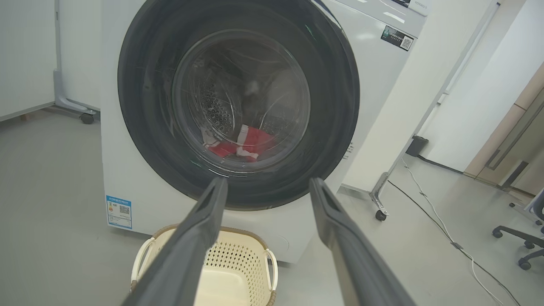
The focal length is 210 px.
What depth would a depth sensor at the camera report for pixel (482, 143)?
[A] 195.6 centimetres
[B] 282.9 centimetres
[B] 282.9 centimetres
In this picture, how far from the camera is pixel (145, 117)?
[A] 41.4 centimetres
[B] 72.5 centimetres
[C] 127.1 centimetres
[D] 23.6 centimetres
[A] 41.4 centimetres
Pixel (493, 112) to pixel (374, 134), how far?
[A] 292.5 centimetres
[B] 193.2 centimetres
[A] 292.5 centimetres
Please report the distance between the lens and pixel (374, 134).
[A] 65.0 centimetres
[B] 177.1 centimetres
[C] 107.3 centimetres
[C] 107.3 centimetres
